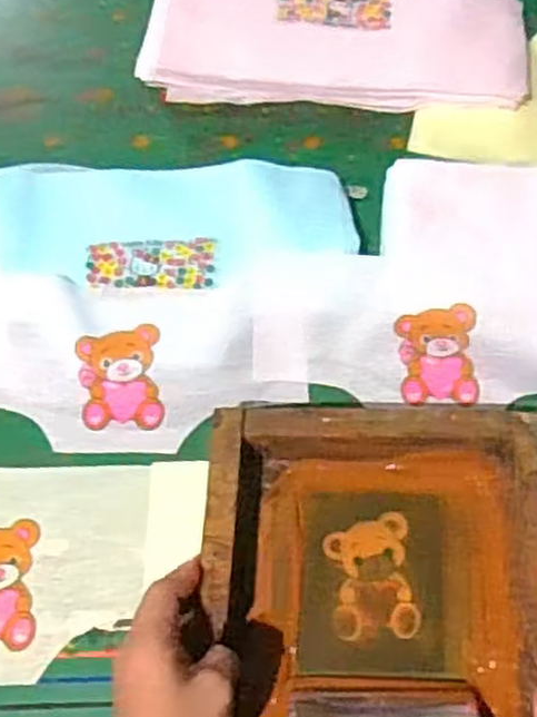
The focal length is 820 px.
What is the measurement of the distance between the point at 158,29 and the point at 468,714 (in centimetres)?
62.2

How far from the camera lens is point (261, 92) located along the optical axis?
28.86 inches

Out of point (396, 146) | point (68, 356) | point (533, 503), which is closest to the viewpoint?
point (533, 503)

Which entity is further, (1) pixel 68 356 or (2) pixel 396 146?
(2) pixel 396 146

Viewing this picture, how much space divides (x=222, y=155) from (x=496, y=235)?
0.255m

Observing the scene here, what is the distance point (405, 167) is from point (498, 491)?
272 mm

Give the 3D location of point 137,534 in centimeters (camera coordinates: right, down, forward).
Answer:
(-9.3, 12.6, 58.8)

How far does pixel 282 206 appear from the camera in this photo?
2.187 ft

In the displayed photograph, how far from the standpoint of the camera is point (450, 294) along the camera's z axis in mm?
624

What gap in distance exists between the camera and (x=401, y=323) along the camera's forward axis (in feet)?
2.033

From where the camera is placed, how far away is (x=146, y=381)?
624mm

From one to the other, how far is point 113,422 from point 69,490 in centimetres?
6.0

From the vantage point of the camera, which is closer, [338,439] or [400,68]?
[338,439]

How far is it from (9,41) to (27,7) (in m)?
0.043

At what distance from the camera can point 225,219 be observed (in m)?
0.666

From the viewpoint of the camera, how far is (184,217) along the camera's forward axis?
0.667 meters

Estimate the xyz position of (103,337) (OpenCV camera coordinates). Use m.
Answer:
(-0.122, -0.015, 0.627)

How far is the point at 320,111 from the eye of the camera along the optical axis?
0.739m

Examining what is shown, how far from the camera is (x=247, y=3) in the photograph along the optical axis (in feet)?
2.468

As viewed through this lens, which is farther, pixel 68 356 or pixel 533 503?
pixel 68 356

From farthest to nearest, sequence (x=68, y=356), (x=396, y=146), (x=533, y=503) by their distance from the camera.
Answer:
(x=396, y=146), (x=68, y=356), (x=533, y=503)

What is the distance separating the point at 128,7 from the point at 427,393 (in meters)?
0.467

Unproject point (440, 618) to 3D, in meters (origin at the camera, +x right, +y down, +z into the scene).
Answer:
(0.120, 0.181, 0.553)
